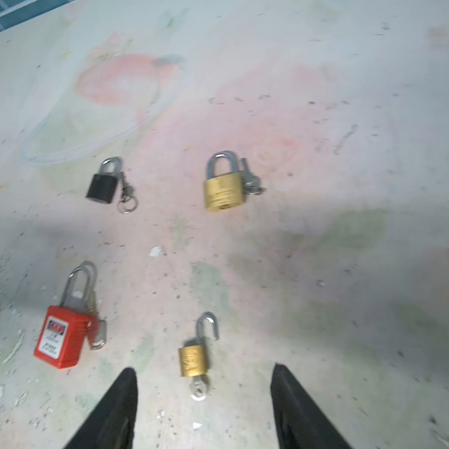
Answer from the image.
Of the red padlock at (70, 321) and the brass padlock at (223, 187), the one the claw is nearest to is the brass padlock.
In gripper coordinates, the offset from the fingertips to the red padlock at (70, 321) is 11.8 cm left, 8.5 cm down and 11.5 cm forward.
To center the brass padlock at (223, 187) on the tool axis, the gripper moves 2.3 cm right and 2.1 cm up.
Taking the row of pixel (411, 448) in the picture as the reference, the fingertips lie above it.
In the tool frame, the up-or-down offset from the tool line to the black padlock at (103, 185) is 0.7 cm up.
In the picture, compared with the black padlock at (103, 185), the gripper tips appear lower.
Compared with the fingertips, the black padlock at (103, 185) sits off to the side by 10.5 cm left.
